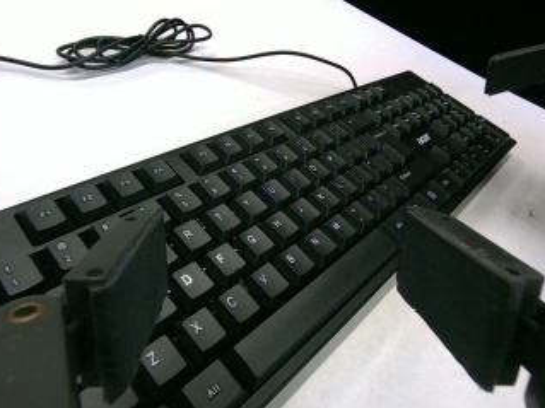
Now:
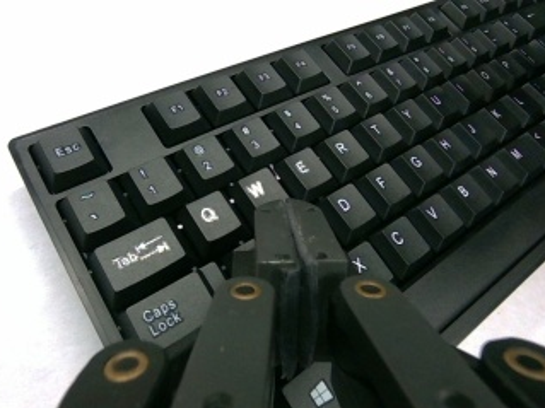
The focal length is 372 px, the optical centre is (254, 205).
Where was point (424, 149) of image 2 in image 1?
[259, 228]
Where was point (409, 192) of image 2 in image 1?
[244, 264]
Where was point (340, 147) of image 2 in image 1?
[187, 233]
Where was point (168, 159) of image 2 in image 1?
[34, 256]
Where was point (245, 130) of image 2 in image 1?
[104, 227]
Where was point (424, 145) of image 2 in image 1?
[259, 226]
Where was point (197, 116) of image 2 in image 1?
[62, 219]
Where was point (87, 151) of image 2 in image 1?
out of view
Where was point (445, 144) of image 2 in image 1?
[277, 223]
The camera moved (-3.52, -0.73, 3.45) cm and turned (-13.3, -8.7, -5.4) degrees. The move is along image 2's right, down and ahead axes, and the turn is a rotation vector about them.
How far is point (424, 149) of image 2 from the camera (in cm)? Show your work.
Match in image 1: (259, 228)
Lens distortion: small
With the camera's turn undone = (259, 228) rotated by (13.3, 8.7, 5.4) degrees = (319, 144)
Shift in x = 319 − 424 = -105 px
Pixels from centre = 319 − 254 = 65 px
Depth = (focal length × move right − pixels from centre × move ahead) ÷ shift = (372 × (-3.52) − 65 × 3.45) ÷ (-105) = (-1309.44 − 224.25) ÷ (-105) = -1533.69 ÷ (-105) = 14.6 cm
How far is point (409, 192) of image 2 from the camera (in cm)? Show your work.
Match in image 1: (244, 264)
Lens distortion: small
With the camera's turn undone = (244, 264) rotated by (13.3, 8.7, 5.4) degrees = (299, 179)
Shift in x = 299 − 409 = -110 px
Pixels from centre = 299 − 254 = 45 px
Depth = (focal length × move right − pixels from centre × move ahead) ÷ shift = (372 × (-3.52) − 45 × 3.45) ÷ (-110) = (-1309.44 − 155.25) ÷ (-110) = -1464.69 ÷ (-110) = 13.3 cm
